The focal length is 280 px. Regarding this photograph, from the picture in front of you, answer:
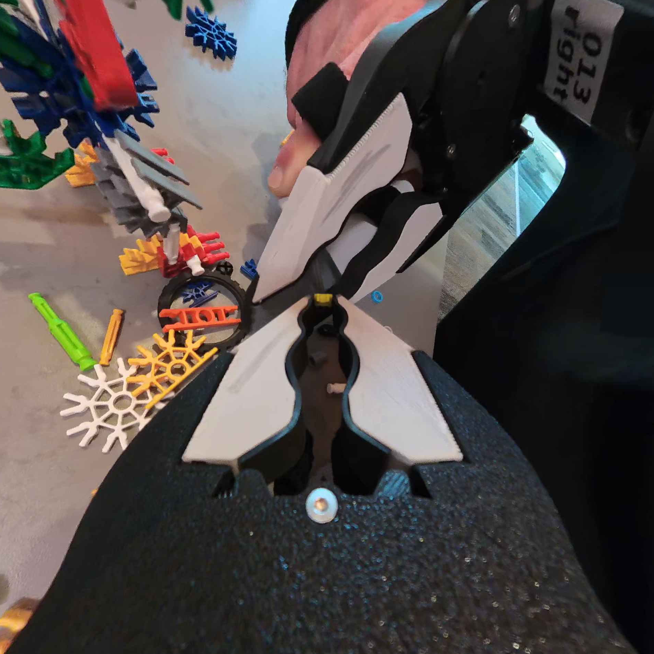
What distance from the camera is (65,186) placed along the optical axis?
0.134 metres

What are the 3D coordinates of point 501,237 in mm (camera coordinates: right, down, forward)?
(1357, -693, 2156)

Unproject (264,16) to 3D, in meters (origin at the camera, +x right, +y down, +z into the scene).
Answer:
(-0.056, -0.281, 0.253)

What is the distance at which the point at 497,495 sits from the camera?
5.6cm

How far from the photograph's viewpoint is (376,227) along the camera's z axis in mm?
162

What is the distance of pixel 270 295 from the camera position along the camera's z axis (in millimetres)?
134

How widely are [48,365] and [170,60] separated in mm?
208

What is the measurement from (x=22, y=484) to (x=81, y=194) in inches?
5.01

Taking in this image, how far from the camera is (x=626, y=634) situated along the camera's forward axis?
0.398 feet

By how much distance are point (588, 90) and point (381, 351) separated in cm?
12.7

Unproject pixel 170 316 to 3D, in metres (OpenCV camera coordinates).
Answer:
(-0.075, -0.005, 0.133)

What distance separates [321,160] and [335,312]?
6.0 centimetres

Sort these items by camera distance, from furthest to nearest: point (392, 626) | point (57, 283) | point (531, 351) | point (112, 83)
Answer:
point (531, 351), point (57, 283), point (112, 83), point (392, 626)

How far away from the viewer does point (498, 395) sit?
19.2 cm

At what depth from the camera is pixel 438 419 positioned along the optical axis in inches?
2.82

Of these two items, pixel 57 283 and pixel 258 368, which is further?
pixel 57 283

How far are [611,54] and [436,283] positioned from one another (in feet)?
0.604

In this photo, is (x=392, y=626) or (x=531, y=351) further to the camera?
(x=531, y=351)

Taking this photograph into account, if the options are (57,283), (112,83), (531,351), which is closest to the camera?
(112,83)

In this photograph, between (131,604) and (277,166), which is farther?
(277,166)

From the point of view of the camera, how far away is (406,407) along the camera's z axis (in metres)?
0.075

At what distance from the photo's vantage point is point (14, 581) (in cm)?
9.3

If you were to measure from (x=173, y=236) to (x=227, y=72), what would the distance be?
182mm
